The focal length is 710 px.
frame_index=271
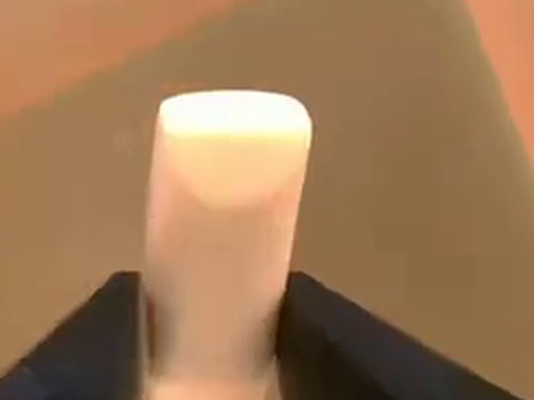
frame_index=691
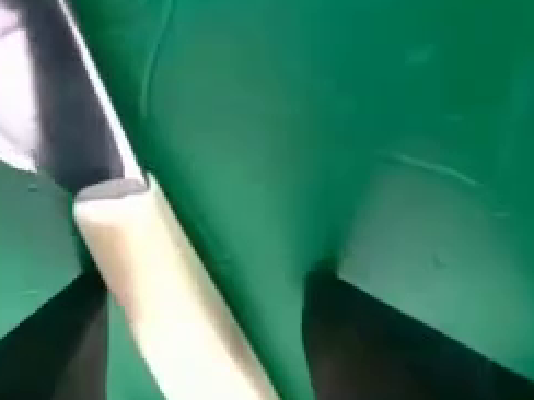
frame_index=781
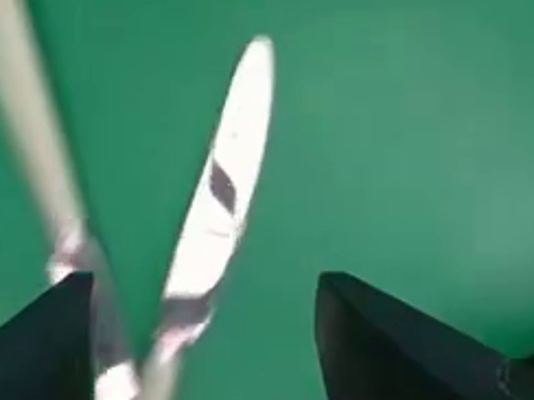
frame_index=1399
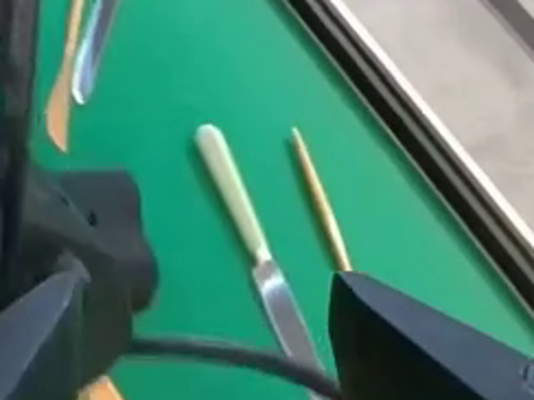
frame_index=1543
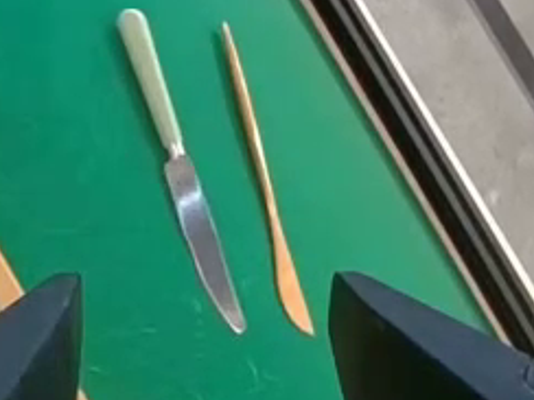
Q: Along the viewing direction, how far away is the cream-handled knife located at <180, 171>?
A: 17.8 inches
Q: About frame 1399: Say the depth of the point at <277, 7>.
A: 22.9 inches
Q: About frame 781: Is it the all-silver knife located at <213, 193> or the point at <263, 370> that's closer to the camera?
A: The all-silver knife located at <213, 193>
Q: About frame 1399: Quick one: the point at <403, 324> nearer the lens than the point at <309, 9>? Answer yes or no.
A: Yes
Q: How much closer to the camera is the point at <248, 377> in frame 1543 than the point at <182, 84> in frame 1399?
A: 3.7 inches
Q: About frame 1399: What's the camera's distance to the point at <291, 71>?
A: 22.0 inches
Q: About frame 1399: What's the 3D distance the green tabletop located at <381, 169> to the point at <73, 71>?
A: 9.4 inches
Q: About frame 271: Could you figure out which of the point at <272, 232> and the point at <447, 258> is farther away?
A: The point at <447, 258>
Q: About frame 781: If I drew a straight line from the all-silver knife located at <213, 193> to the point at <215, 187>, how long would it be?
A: 0.1 inches
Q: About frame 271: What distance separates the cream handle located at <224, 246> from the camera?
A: 3.6 inches
